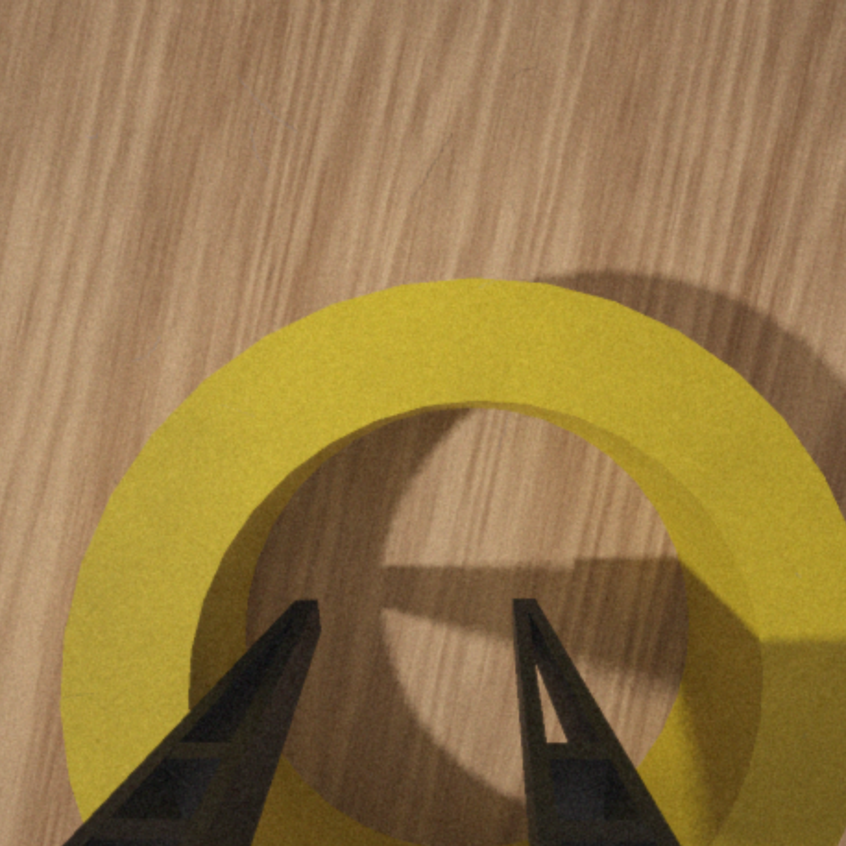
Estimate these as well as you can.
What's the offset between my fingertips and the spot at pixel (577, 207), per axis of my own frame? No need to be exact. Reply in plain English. The spot at pixel (577, 207) is 26 mm to the right, 58 mm up and 34 mm forward.
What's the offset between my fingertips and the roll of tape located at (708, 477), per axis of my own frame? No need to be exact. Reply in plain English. The roll of tape located at (708, 477) is 40 mm to the right, 24 mm up and 3 mm back.
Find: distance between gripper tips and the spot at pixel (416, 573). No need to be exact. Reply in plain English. Something like 11 mm.
